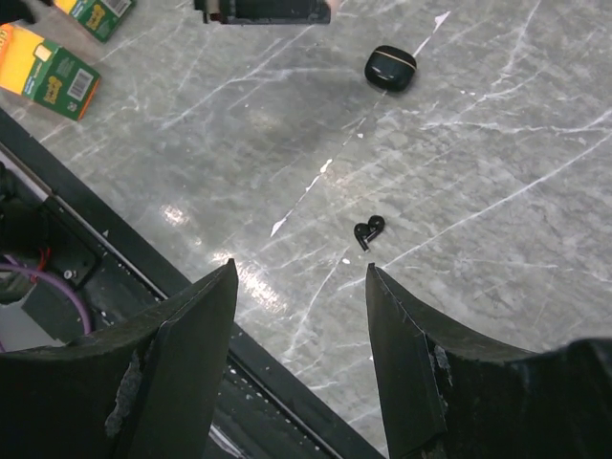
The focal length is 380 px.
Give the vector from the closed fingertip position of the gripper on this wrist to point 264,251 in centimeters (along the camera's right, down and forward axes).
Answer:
(-5.0, 1.0, 28.1)

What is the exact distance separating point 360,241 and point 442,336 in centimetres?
33.1

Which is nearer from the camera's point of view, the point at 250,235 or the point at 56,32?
the point at 250,235

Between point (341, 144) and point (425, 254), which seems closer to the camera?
point (425, 254)

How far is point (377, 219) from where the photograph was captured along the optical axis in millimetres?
405

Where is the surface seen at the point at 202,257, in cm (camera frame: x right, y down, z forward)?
(-13.0, 3.6, 44.1)

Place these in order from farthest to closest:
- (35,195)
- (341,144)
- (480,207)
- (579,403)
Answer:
(35,195)
(341,144)
(480,207)
(579,403)

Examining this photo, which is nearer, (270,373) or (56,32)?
(270,373)

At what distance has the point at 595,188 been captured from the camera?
381 mm

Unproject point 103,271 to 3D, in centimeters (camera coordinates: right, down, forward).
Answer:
(-25.7, 5.4, 45.9)

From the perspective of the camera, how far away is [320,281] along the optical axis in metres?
0.416

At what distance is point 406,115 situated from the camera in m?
0.420

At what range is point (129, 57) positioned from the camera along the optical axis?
19.10 inches

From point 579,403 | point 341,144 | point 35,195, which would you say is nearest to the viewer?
point 579,403

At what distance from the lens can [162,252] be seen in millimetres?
450

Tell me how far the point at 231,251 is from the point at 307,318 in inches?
4.56

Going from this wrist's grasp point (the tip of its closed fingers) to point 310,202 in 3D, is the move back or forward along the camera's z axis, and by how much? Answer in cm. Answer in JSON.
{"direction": "forward", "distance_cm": 27.8}

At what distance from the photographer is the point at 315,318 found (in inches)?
16.26

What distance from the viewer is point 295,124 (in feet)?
1.441

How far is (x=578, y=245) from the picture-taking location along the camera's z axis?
0.378 metres

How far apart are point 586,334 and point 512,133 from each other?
21.7cm

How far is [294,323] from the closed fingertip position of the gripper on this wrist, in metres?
0.281

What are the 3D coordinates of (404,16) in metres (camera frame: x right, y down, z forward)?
(0.105, -0.244, 0.432)

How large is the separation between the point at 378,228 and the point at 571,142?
8.67 inches

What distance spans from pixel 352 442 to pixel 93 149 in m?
0.469

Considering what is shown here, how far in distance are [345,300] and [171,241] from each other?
0.218 metres

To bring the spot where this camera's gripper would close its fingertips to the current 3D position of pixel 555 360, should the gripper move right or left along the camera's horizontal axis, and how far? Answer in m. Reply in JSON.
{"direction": "right", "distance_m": 0.030}
